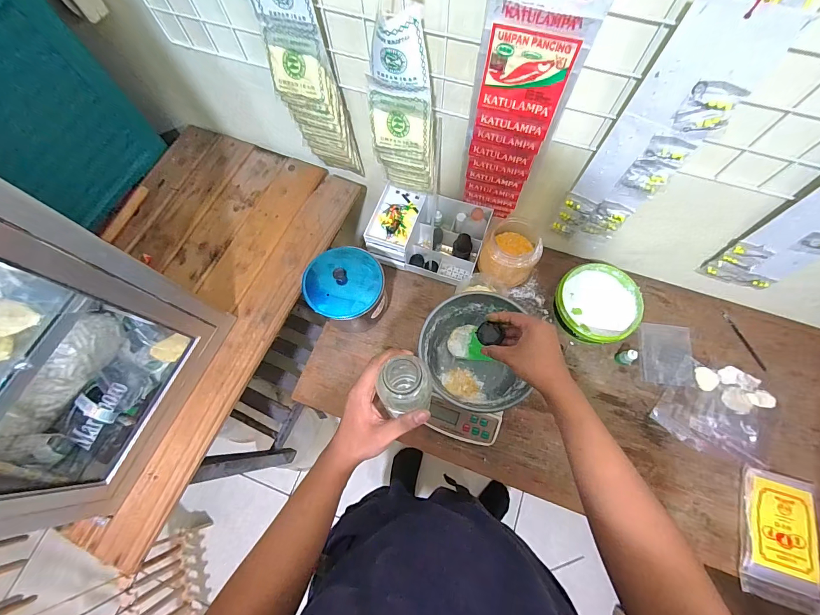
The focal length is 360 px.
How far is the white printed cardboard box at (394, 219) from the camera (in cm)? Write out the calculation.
Endpoints: (402, 189), (381, 259)
Actual size ≈ 15.5 cm
Size in pixels = √((402 − 381)² + (259 − 189)²) = 73 px
Distance = focal length × actual size ÷ size in pixels = 360 × 15.5 ÷ 73 = 76.4 cm
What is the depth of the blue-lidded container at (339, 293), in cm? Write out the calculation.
Endpoints: (301, 290), (386, 290)
Actual size ≈ 16.1 cm
Size in pixels = 386 − 301 = 85 px
Distance = focal length × actual size ÷ size in pixels = 360 × 16.1 ÷ 85 = 68.2 cm
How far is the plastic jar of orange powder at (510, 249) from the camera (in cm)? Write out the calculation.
Endpoints: (509, 218), (509, 289)
Actual size ≈ 14.5 cm
Size in pixels = 289 − 218 = 71 px
Distance = focal length × actual size ÷ size in pixels = 360 × 14.5 ÷ 71 = 73.5 cm
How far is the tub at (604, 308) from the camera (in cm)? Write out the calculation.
Endpoints: (553, 304), (644, 304)
Actual size ≈ 18.1 cm
Size in pixels = 644 − 553 = 91 px
Distance = focal length × actual size ÷ size in pixels = 360 × 18.1 ÷ 91 = 71.6 cm
